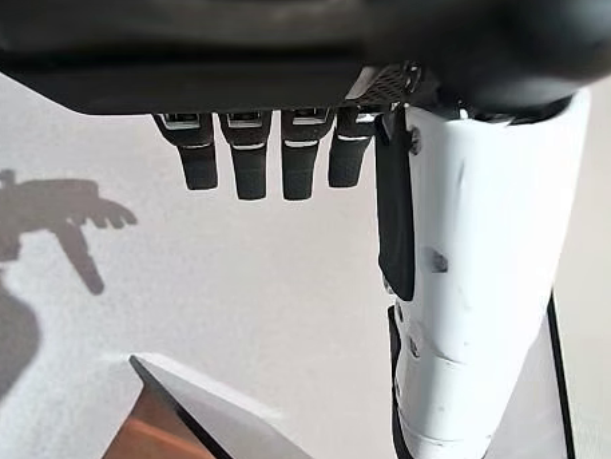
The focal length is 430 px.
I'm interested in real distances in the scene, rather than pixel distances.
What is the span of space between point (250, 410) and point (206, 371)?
0.364ft

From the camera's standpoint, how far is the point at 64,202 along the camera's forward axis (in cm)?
56.8

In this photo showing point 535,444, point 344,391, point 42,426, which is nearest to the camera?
point 42,426

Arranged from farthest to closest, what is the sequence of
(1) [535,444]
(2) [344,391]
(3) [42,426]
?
(1) [535,444] > (2) [344,391] > (3) [42,426]

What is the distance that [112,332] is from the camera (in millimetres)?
589

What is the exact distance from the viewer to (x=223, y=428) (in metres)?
0.452

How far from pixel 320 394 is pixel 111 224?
502 mm

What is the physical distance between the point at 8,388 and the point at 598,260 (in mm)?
1594

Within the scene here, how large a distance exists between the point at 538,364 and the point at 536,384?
67 millimetres

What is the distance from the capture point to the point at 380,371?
3.177 ft

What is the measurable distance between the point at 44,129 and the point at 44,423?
38.1 cm

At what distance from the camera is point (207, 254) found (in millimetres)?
712

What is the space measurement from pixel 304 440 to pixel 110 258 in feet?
1.576

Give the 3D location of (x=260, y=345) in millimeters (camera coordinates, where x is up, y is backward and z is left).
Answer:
(-203, -758, 81)

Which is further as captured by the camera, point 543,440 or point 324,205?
point 543,440

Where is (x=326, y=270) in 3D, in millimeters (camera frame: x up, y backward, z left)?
(-85, -903, -43)

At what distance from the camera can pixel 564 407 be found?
159.6cm

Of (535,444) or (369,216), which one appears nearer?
(369,216)

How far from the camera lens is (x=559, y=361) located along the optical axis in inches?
62.46

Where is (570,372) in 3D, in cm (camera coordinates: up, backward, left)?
(-48.8, -155.9, -89.9)

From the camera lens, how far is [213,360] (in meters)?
0.691

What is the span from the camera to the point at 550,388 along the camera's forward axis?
1.568 metres
